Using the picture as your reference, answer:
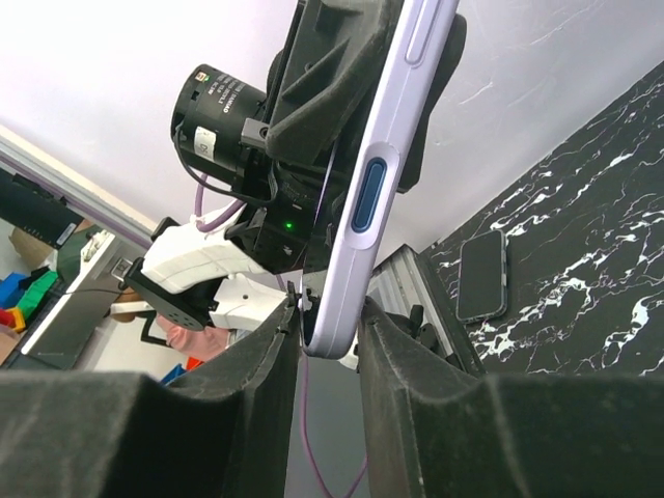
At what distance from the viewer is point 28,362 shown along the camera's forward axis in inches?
79.45

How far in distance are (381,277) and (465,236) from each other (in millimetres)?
193

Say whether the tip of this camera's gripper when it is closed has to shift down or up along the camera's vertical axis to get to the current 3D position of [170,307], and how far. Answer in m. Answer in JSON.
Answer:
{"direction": "down", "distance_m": 0.046}

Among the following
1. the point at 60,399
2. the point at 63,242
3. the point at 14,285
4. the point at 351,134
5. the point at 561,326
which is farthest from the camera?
the point at 14,285

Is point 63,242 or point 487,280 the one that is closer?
point 487,280

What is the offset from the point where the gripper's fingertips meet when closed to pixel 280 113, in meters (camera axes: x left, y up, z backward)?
(0.020, 0.077, -0.017)

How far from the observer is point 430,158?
0.703 meters

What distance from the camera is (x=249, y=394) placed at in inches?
2.53

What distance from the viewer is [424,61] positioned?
0.094 meters

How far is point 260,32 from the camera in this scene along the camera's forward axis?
577mm

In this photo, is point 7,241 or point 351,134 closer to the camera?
point 351,134

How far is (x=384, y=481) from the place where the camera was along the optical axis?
7.8 cm

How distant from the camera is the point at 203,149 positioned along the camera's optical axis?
25.4 cm

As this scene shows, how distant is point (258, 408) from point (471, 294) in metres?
0.574

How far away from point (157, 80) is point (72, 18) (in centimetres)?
12.6

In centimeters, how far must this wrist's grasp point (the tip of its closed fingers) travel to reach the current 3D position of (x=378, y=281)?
67.6

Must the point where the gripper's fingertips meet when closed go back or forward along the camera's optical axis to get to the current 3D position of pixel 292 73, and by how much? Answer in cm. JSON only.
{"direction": "forward", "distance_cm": 2.3}

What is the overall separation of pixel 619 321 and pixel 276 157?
0.435 m

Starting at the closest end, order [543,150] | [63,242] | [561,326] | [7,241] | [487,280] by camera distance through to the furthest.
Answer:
[561,326] < [487,280] < [543,150] < [63,242] < [7,241]

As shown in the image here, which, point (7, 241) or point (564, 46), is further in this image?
point (7, 241)

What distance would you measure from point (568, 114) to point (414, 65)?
0.707m

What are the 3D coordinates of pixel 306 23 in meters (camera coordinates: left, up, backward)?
(0.011, 0.101, -0.177)

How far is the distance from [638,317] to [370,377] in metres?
0.444

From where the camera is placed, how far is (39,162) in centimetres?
63.9

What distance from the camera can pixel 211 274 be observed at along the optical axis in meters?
0.427

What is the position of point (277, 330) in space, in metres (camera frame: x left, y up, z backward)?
(0.015, -0.021, -0.109)

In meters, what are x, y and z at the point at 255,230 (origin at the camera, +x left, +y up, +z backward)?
(0.058, 0.017, -0.306)
